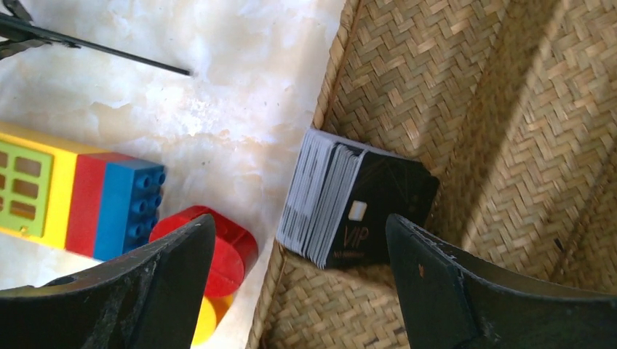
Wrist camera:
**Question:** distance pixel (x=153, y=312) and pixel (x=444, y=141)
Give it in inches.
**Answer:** about 7.0 in

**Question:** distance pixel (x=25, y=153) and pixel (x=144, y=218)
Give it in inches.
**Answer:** about 3.1 in

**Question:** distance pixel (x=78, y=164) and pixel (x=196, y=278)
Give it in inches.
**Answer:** about 5.0 in

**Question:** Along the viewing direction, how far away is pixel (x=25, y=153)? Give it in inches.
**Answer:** about 7.5 in

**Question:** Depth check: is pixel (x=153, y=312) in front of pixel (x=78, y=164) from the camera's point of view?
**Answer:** yes

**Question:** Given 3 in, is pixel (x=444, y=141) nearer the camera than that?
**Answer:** no

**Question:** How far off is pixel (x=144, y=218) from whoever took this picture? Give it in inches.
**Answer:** about 8.1 in

